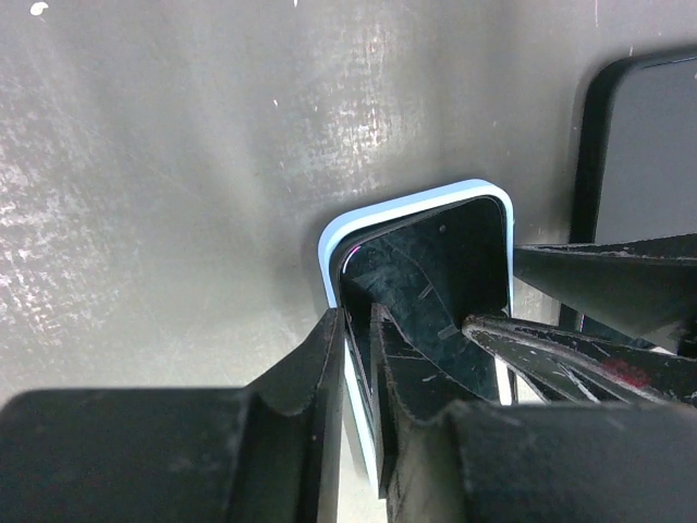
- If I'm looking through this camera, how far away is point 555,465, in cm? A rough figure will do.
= 3
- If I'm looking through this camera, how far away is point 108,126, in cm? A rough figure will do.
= 12
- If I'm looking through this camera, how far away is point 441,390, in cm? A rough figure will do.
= 8
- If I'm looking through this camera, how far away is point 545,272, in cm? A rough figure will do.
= 17
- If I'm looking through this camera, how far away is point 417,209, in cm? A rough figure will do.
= 15
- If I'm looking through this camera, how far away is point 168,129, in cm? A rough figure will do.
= 12
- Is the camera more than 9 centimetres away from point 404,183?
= Yes.
